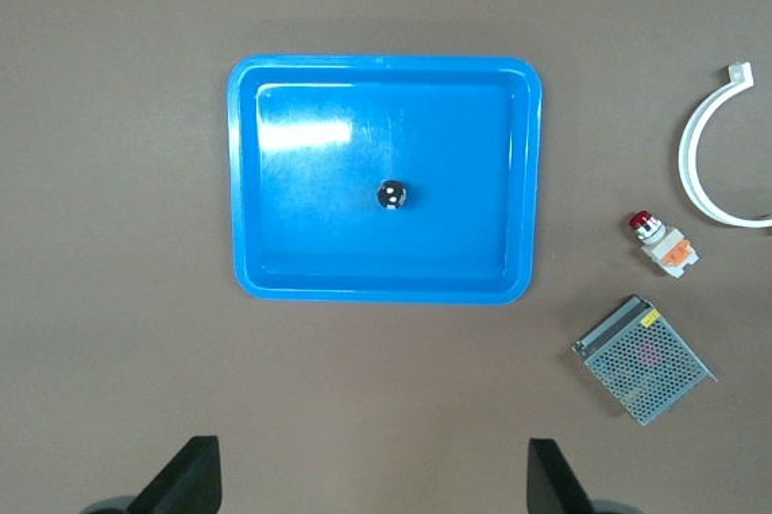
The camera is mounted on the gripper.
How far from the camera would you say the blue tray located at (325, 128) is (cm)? 58.5 cm
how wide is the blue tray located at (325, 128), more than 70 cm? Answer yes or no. no
